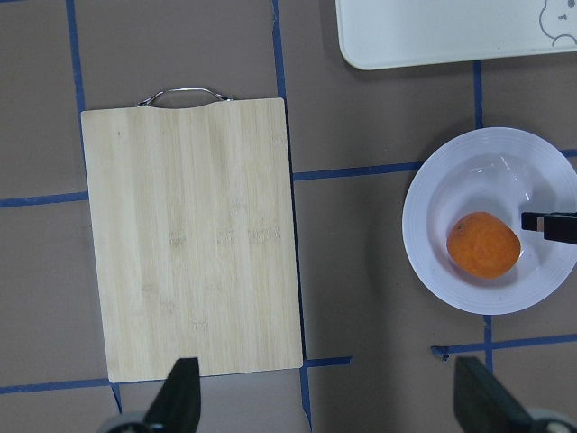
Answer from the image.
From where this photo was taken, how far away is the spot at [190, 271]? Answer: Roughly 51.3 cm.
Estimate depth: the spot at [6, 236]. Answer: Roughly 51.0 cm.
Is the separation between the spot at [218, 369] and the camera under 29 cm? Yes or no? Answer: No.
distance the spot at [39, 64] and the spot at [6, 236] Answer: Roughly 21.2 cm.
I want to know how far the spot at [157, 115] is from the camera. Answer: Roughly 49.9 cm.
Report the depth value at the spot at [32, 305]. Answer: Roughly 51.8 cm.
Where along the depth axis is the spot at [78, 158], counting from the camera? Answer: Roughly 50.5 cm.
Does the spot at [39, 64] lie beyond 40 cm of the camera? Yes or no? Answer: Yes.
